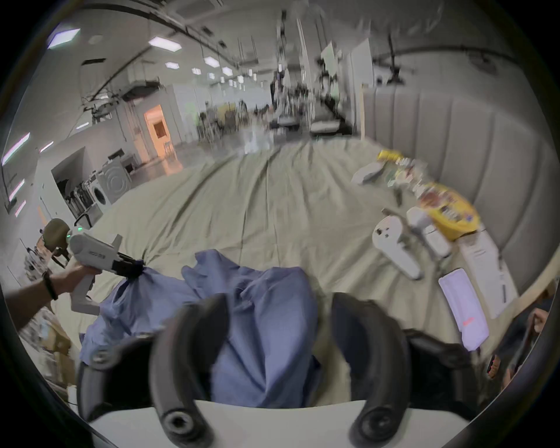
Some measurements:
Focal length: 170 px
Q: Looking at this photo, would you say the spot at pixel (290, 263) is nearer to the camera than the spot at pixel (301, 284)?
A: Yes B: No
A: B
Q: Is the spot at pixel (180, 274) nearer than 20 cm to the camera or not?
A: No B: Yes
A: A
Q: Now find how far the spot at pixel (180, 274) is from the spot at pixel (166, 140).
A: 403.5 cm B: 2774.9 cm C: 767.3 cm D: 1459.2 cm
A: C
Q: Who is nearer to the camera, the spot at pixel (323, 141) or the spot at pixel (375, 129)?
A: the spot at pixel (323, 141) B: the spot at pixel (375, 129)
A: B
